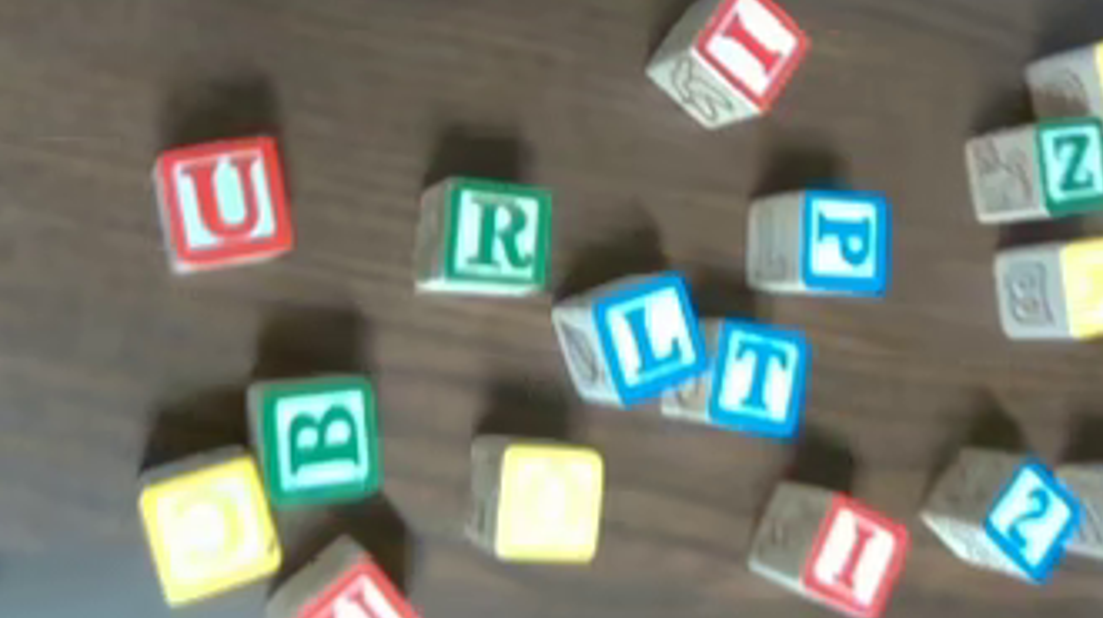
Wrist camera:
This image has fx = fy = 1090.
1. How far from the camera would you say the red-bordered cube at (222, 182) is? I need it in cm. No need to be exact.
I'd estimate 28 cm.
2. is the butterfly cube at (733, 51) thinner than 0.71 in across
No
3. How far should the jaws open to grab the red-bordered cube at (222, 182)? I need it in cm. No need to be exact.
Looks like 3 cm.
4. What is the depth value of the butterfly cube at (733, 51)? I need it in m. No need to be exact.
Maybe 0.32 m.
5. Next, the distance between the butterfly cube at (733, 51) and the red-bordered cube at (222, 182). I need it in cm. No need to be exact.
They're about 15 cm apart.
